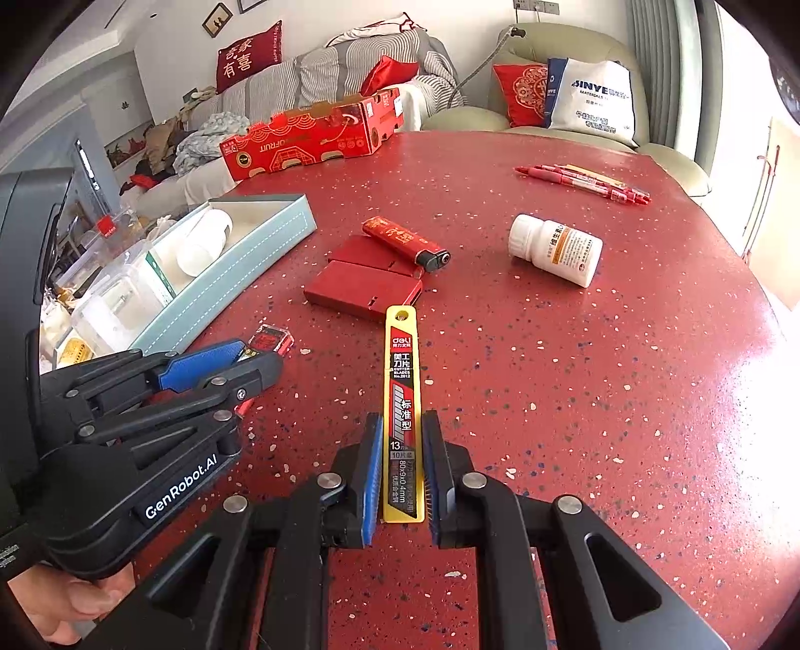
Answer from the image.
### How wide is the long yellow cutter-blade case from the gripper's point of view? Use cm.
Just about 1.5cm.

